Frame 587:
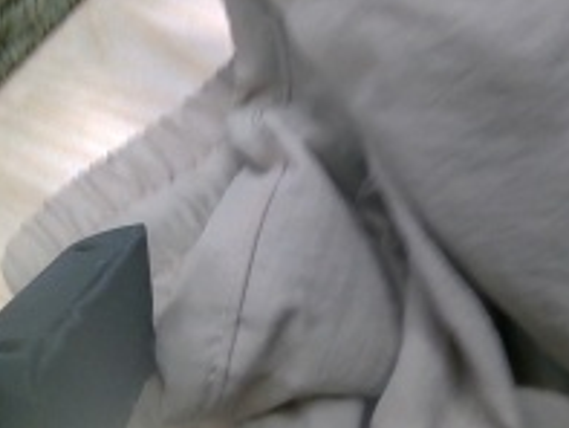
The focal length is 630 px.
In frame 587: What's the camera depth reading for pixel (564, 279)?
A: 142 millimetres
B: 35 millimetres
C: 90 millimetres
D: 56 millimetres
C
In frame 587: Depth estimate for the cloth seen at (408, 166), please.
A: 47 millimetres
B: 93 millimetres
B
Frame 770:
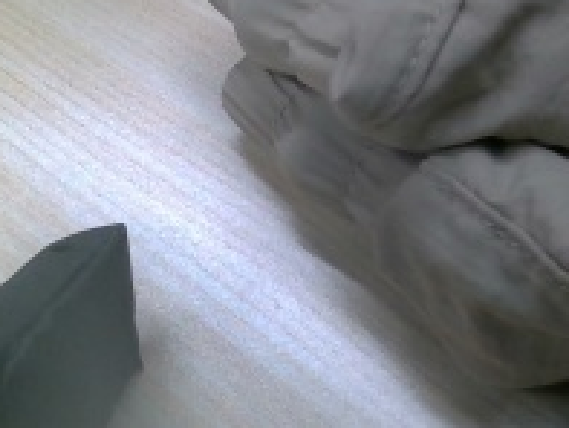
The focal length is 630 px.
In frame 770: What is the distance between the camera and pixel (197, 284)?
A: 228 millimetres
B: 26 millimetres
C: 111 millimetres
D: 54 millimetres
C
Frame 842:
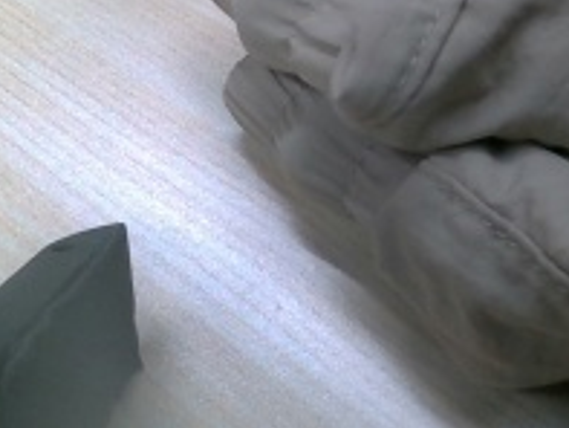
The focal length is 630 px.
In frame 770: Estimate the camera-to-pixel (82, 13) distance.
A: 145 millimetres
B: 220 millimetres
A
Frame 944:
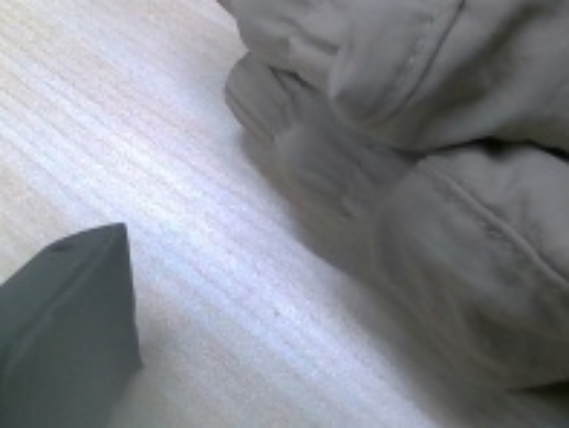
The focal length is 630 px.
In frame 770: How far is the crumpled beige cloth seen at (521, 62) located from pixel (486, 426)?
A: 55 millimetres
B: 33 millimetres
A
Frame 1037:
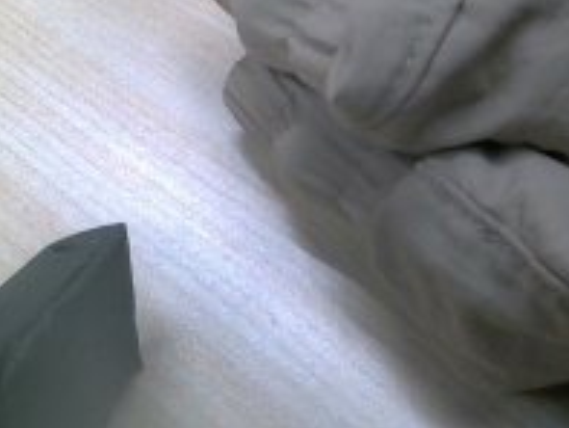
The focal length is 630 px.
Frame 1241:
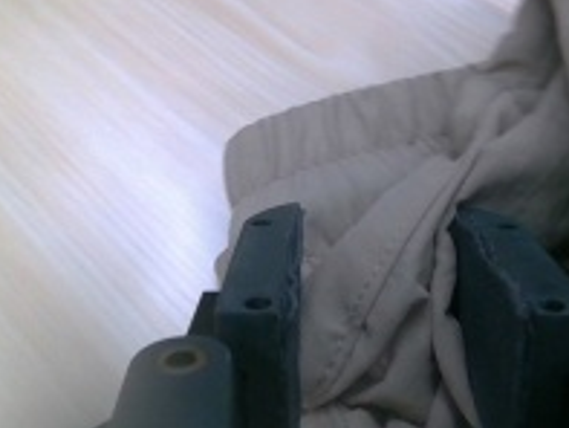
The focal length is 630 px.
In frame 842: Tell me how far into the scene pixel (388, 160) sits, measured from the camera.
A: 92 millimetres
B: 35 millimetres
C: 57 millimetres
A
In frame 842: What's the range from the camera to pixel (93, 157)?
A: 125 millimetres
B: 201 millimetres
A
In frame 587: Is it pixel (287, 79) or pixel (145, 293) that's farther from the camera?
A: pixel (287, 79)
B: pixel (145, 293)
A
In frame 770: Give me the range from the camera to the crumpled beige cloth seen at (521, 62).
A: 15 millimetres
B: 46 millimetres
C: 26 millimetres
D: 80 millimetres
D
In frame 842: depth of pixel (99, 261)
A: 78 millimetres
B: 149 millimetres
A
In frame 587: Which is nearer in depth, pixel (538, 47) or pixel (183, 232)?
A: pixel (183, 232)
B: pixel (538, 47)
B
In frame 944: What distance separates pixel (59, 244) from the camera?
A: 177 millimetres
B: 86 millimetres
B
